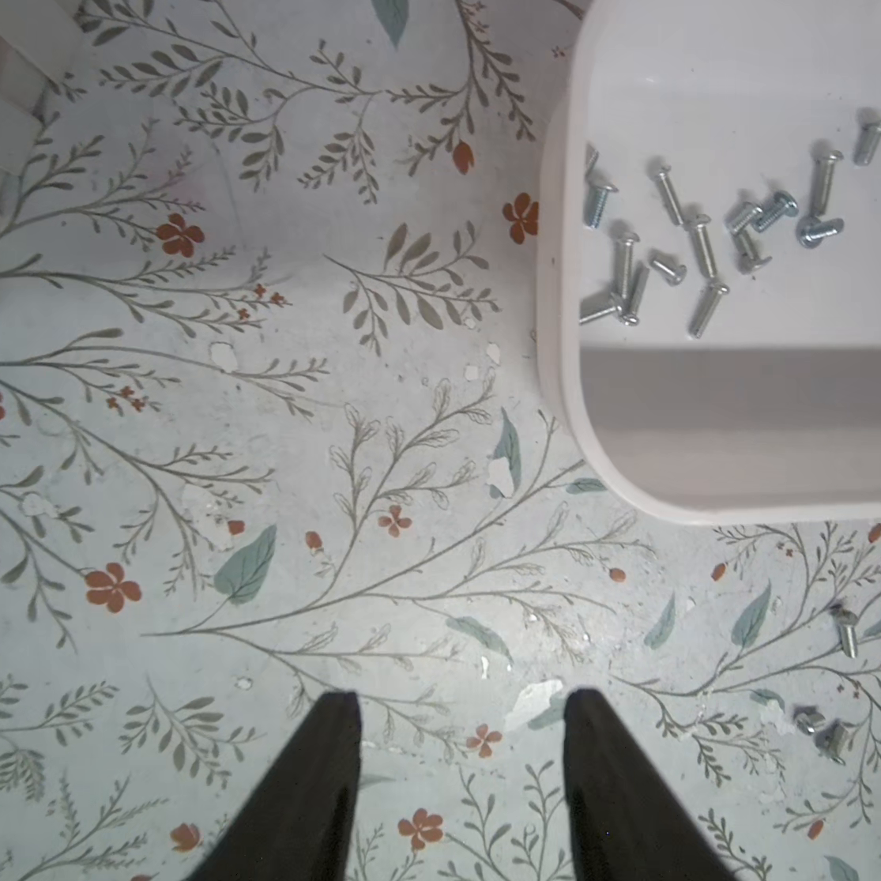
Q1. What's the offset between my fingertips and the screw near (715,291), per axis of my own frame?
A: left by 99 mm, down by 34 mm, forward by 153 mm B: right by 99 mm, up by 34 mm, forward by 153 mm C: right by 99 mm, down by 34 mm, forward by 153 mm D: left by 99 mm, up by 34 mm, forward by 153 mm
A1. B

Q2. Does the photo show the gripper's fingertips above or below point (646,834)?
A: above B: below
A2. A

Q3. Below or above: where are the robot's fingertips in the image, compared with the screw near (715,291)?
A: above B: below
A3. B

